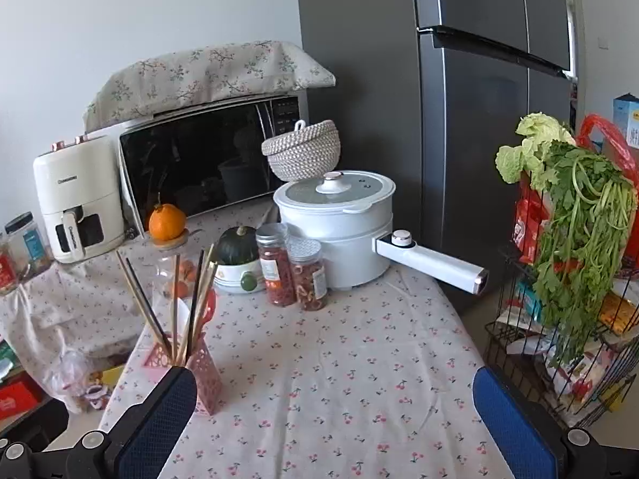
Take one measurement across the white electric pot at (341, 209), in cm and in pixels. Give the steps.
True size ≈ 20.3 cm
Edge pixels: (378, 276), (382, 175)
Size in pixels = √((382 - 378)² + (276 - 175)²) = 101 px
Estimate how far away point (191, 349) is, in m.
0.385
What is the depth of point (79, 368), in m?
0.616
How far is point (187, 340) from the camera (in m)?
0.388
